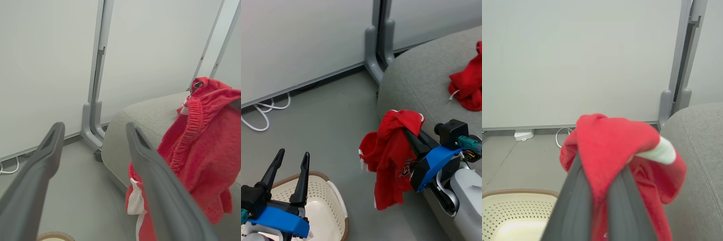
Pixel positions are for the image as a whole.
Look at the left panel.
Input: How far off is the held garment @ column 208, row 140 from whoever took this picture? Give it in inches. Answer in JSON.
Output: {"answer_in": 8.1}
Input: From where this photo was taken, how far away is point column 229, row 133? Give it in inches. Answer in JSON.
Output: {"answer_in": 7.6}
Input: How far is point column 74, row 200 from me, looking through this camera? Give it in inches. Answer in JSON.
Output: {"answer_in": 23.4}
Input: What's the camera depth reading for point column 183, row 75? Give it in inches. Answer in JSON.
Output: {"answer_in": 53.9}
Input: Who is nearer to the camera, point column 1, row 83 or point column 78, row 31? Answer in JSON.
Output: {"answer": "point column 1, row 83"}
